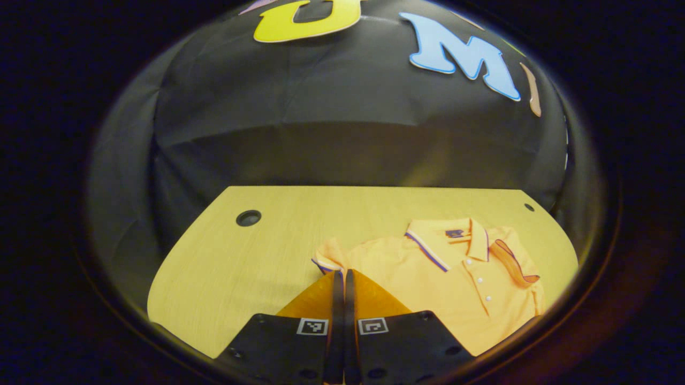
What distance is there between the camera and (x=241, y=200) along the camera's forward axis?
0.346 metres

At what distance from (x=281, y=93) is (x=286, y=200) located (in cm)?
28.8

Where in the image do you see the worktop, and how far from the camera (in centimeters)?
(256, 256), 21.6 centimeters

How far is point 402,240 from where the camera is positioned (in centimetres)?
25.9

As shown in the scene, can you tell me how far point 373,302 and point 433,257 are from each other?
0.185 metres

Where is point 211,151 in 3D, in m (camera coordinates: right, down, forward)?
(-0.403, -0.160, 0.387)

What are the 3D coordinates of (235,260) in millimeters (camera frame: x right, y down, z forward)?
(-162, 105, 202)

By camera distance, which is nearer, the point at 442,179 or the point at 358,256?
the point at 358,256

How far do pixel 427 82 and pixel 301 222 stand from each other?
0.447m

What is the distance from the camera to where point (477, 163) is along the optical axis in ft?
1.266

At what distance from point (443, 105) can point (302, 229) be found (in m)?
0.442

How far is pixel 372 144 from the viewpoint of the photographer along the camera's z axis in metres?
0.374

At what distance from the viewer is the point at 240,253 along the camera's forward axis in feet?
0.706

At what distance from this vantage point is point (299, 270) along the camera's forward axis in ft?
0.672

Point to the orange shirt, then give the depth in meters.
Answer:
(455,277), 0.186 meters

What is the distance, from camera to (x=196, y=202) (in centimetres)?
50.0

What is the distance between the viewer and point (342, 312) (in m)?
0.076

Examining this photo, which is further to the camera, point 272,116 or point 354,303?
point 272,116

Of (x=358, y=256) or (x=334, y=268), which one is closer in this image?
(x=334, y=268)
